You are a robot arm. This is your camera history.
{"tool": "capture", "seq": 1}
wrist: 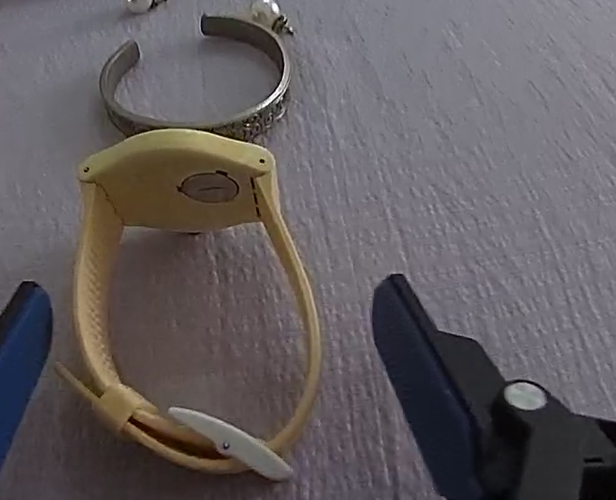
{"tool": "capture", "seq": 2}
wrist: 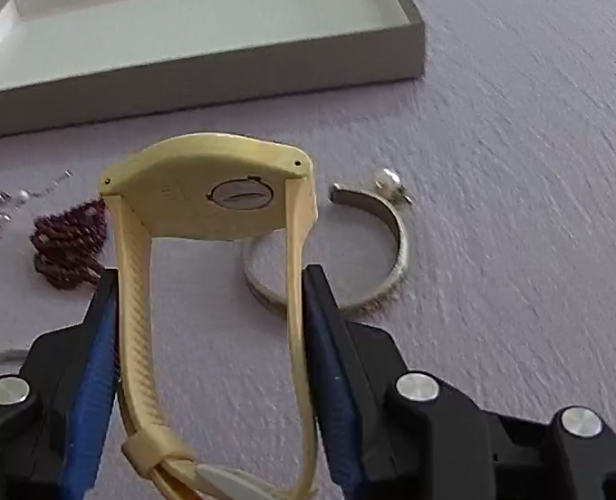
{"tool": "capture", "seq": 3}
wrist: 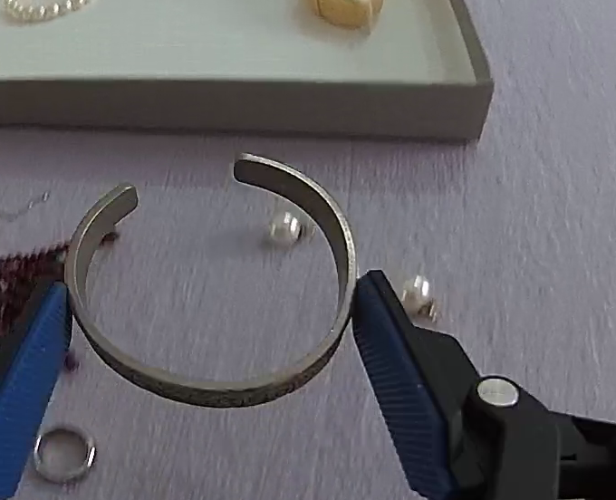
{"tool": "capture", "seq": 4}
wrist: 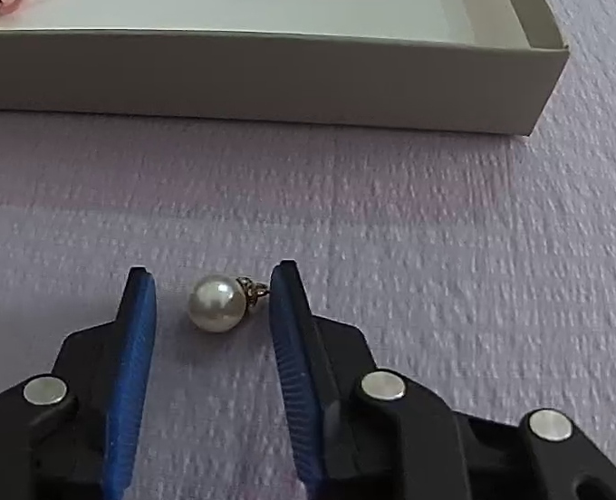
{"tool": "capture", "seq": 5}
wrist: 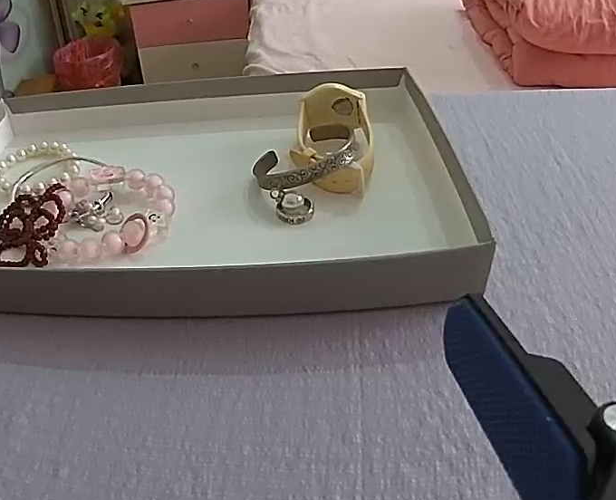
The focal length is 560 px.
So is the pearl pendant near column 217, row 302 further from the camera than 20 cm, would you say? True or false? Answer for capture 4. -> False
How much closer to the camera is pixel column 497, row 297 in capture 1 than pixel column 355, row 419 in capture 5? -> 8.1 cm
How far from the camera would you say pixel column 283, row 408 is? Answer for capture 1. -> Roughly 12.4 cm
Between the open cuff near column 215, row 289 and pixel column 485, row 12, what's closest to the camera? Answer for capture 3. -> The open cuff near column 215, row 289
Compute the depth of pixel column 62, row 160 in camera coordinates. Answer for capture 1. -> Roughly 16.3 cm
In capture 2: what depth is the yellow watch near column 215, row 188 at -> Roughly 12.2 cm
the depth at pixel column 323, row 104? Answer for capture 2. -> Roughly 29.6 cm
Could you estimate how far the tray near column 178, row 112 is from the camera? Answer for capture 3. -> Roughly 24.8 cm
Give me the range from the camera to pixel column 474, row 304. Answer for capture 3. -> Roughly 21.0 cm
